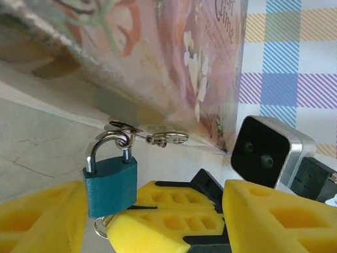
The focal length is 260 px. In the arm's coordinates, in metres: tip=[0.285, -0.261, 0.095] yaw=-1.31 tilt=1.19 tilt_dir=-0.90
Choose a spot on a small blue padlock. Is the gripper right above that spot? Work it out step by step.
Small blue padlock: at (110, 184)
Going straight down, the gripper lands at: (6, 165)
Error right in the picture ≈ 0.011 m
Error up in the picture ≈ -0.005 m
Picture right, in the arm's axes = (cos(yaw), sin(yaw)) = (cos(-1.31), sin(-1.31)) = (0.258, -0.966)
Picture up, in the arm's axes = (-sin(yaw), cos(yaw)) = (0.966, 0.258)
Move = error right × picture right + error up × picture up = 0.011 × (0.258, -0.966) + (-0.005) × (0.966, 0.258) = (-0.002, -0.012) m
Goal = tip + move = (0.285, -0.261) + (-0.002, -0.012) = (0.283, -0.273) m
Length of the move = √((-0.002)² + (-0.012)²) = 0.012 m
Lined up (within 0.02 m)? 0.012 < 0.02, so yes
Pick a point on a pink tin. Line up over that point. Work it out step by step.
Pink tin: at (143, 16)
Going straight down, the gripper lands at: (6, 165)
Error right in the picture ≈ -0.024 m (measured in the arm's xy plane; from this camera angle, the point appears right of the landing spot)
Error up in the picture ≈ 0.056 m
Picture right, in the arm's axes = (cos(yaw), sin(yaw)) = (cos(-1.31), sin(-1.31)) = (0.258, -0.966)
Picture up, in the arm's axes = (-sin(yaw), cos(yaw)) = (0.966, 0.258)
Move = error right × picture right + error up × picture up = -0.024 × (0.258, -0.966) + 0.056 × (0.966, 0.258) = (0.048, 0.038) m
Goal = tip + move = (0.285, -0.261) + (0.048, 0.038) = (0.333, -0.223) m
Length of the move = √(0.048² + 0.038²) = 0.061 m
Already lined up (within 0.02 m)? 0.061 ≥ 0.02, so no
